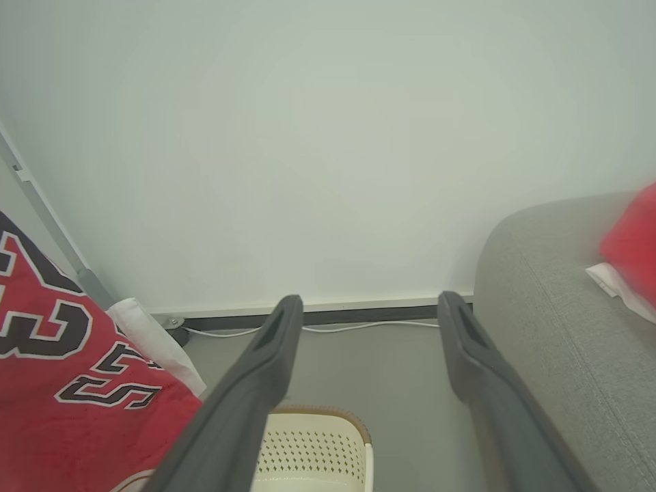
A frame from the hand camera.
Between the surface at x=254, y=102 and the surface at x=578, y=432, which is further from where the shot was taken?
the surface at x=254, y=102
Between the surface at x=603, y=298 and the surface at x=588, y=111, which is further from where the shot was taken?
the surface at x=588, y=111
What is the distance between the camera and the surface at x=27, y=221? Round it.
83 cm
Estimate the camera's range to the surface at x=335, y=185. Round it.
74 cm
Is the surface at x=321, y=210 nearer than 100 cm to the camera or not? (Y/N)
Y
